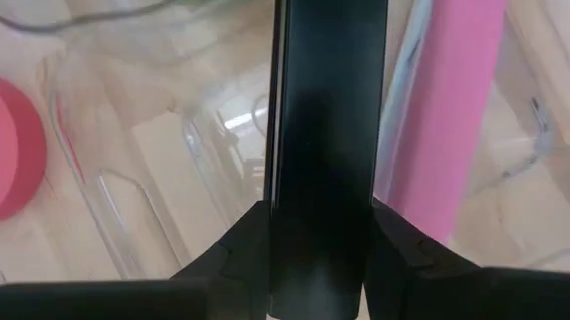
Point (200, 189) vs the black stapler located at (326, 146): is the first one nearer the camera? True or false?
False.
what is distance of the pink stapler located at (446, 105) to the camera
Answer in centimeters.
15.4cm.
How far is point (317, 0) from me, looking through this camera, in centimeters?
8.5cm.
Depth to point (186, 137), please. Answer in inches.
9.3in.
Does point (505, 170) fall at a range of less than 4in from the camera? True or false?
False.
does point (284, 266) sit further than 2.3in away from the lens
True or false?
True.
